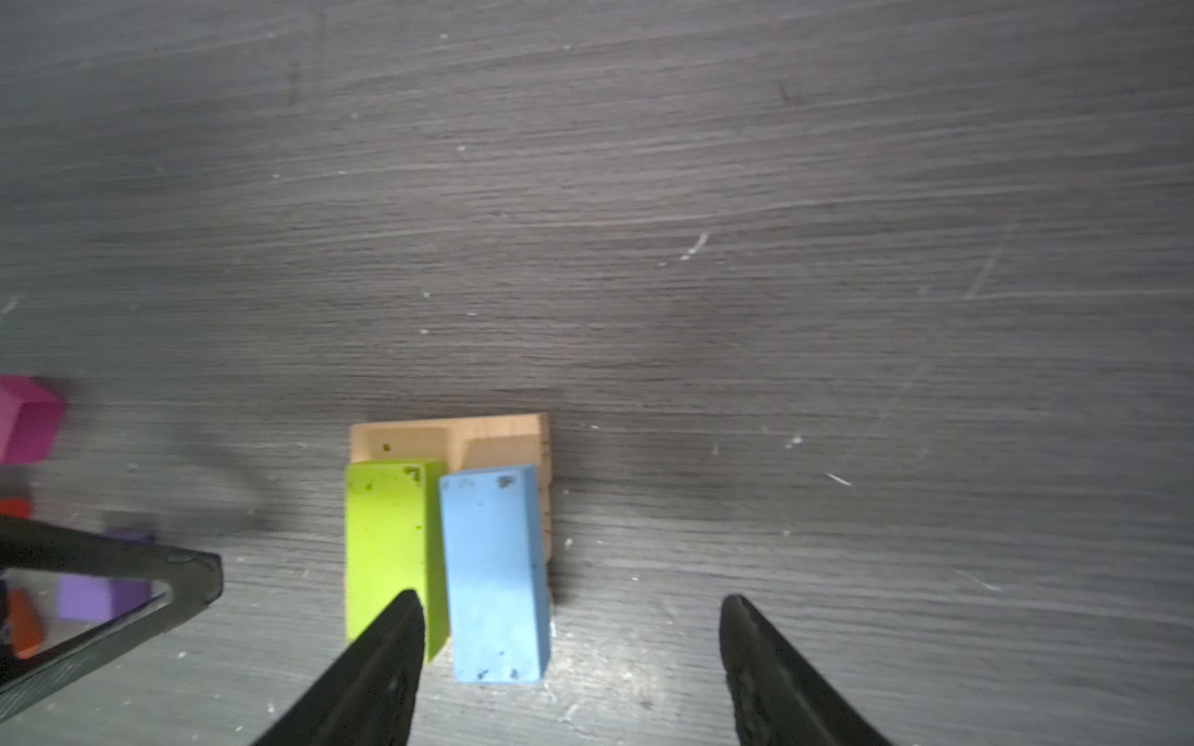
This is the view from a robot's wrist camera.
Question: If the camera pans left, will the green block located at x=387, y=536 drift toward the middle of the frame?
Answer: yes

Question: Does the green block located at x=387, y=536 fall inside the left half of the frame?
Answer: yes

